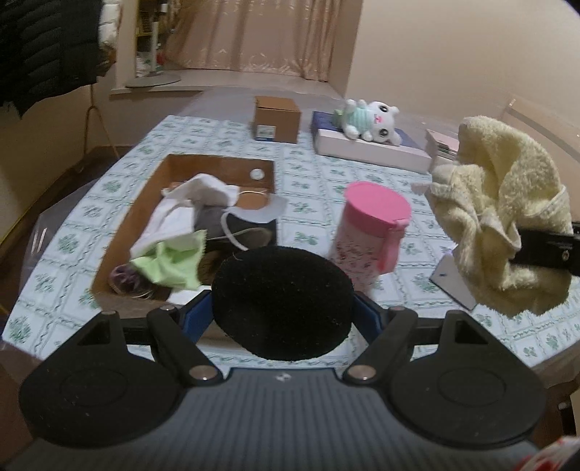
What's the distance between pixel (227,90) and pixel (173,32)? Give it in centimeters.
117.8 centimeters

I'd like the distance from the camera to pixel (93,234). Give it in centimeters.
37.1 centimeters

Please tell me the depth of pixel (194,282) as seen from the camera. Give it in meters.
0.303 meters

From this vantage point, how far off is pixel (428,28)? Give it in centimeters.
110.1 centimeters

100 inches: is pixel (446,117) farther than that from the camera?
No

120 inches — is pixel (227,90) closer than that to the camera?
Yes

